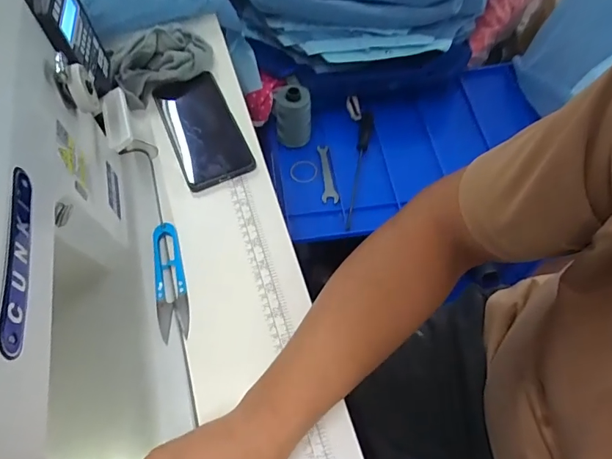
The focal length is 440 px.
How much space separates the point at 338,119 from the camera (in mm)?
901

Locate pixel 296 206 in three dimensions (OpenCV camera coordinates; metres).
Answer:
(-0.016, -0.040, 0.774)

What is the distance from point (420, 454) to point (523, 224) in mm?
350

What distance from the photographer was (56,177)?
0.322 m

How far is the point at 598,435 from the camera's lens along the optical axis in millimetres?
289

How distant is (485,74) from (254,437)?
3.046 ft

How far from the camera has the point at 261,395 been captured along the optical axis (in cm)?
32.6

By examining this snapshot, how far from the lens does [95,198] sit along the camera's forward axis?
0.396 meters

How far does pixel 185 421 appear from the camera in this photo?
364 millimetres

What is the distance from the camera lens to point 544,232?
0.989 ft

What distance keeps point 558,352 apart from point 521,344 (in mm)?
74

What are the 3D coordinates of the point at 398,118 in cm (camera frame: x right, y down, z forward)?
(19.1, -23.0, 91.8)

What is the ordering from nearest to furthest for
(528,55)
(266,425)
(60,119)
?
(266,425) < (60,119) < (528,55)

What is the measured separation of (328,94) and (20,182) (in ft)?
2.194

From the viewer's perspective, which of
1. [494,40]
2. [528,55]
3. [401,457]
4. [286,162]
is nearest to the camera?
[401,457]

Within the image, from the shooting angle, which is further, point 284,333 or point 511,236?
point 284,333

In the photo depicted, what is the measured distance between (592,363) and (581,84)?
2.348 feet

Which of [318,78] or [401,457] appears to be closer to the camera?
[401,457]

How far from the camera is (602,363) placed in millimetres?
300

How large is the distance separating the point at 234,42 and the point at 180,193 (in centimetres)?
46.1

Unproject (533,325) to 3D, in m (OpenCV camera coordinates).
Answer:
(0.218, 0.092, 0.423)

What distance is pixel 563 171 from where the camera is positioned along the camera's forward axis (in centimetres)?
28.0

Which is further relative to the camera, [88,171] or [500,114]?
[500,114]
